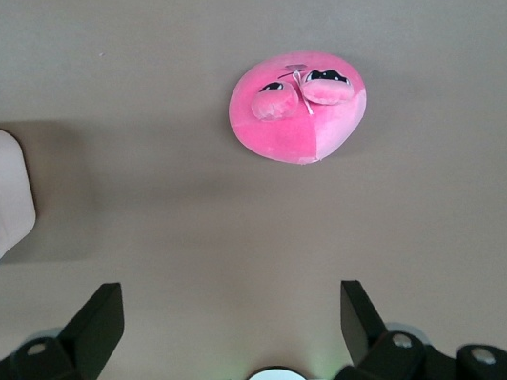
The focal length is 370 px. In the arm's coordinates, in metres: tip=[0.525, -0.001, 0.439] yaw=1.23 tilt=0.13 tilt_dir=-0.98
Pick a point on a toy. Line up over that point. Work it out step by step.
Toy: at (297, 109)
Spot straight below the gripper: (264, 144)
Error right in the image ~ 0.040 m
Error up in the image ~ 0.051 m
Image right, in the arm's axes = (cos(yaw), sin(yaw)) = (cos(1.23), sin(1.23)) = (0.334, 0.942)
Image up, in the arm's axes = (-sin(yaw), cos(yaw)) = (-0.942, 0.334)
Move = error right * image right + error up * image up = 0.040 * (0.334, 0.942) + 0.051 * (-0.942, 0.334) = (-0.035, 0.055) m
Goal = tip + move = (0.525, -0.001) + (-0.035, 0.055) = (0.490, 0.054) m
Length of the move = sqrt((-0.035)**2 + 0.055**2) = 0.065 m
Lined up before the move (within 0.02 m)? 0.065 >= 0.02, so no
